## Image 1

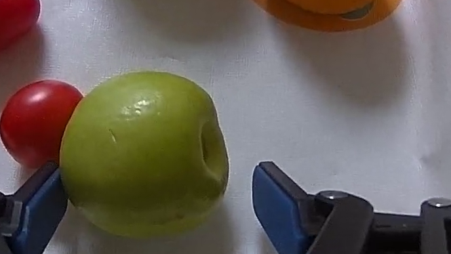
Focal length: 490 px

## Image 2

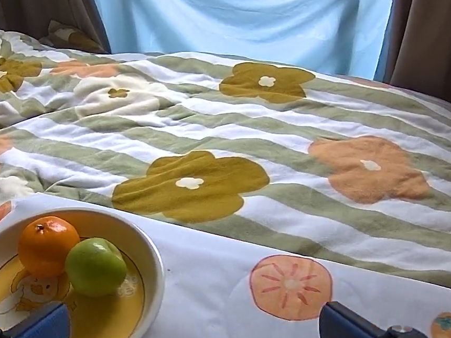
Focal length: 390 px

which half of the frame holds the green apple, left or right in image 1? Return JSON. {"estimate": "left"}
